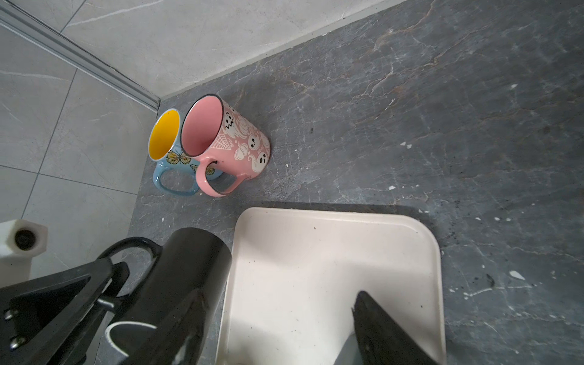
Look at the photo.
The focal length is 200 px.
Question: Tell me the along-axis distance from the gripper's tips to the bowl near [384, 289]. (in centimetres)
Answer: I can't spot any bowl.

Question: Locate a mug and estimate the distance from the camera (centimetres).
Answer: [189, 277], 19.0 cm

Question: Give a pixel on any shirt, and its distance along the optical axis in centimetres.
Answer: The camera can't see the shirt from here.

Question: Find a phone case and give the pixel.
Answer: I can't answer that: there isn't a phone case in the photo.

